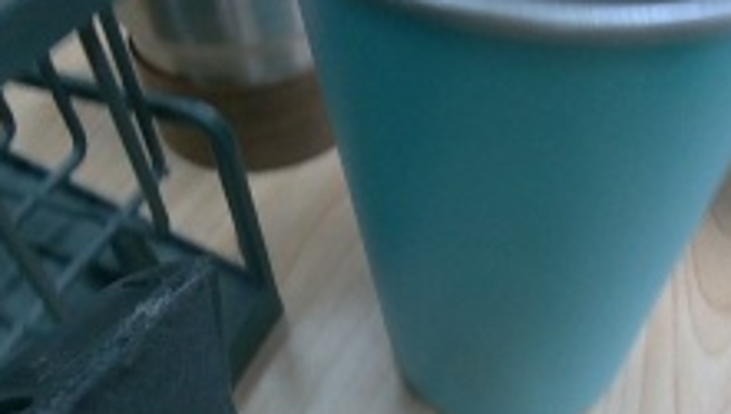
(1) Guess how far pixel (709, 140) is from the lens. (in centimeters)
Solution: around 9.3 centimeters
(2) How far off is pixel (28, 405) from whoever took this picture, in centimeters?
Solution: around 6.5 centimeters
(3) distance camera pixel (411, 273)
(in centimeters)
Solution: around 12.5 centimeters
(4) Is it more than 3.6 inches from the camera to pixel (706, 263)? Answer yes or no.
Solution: yes
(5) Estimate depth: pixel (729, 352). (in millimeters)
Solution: around 170 millimeters
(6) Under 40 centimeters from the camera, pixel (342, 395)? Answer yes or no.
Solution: yes
